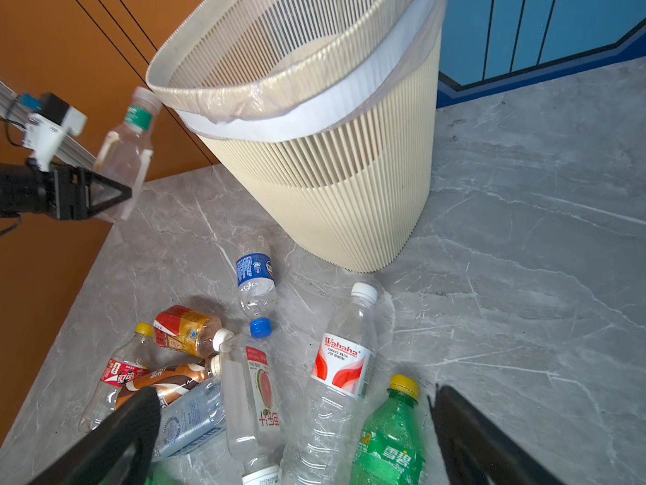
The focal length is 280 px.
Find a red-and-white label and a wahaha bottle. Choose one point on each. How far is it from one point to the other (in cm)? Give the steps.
Red-and-white label: at (344, 360), depth ≈ 30.4 cm
Wahaha bottle: at (314, 472), depth ≈ 28.6 cm
Offset across the image ≈ 10.7 cm
Depth offset = 30.4 − 28.6 = 1.8 cm
Distance = √(offset across the image² + depth offset²) = √(10.7² + 1.8²) = 10.9 cm
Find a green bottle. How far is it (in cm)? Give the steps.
Pixel: (388, 457)
Edges: (361, 433), (422, 445)
Span in the image = √((422 − 361)² + (445 − 433)²) = 62 px
True span ≈ 5.6 cm
Distance = focal length × true span / span in the image = 280 × 5.6 / 62 = 25.3 cm
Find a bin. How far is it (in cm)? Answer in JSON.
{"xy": [300, 85], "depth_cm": 16.3}
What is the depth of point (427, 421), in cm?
29.9
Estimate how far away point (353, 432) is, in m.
0.301
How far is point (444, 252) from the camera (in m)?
0.374
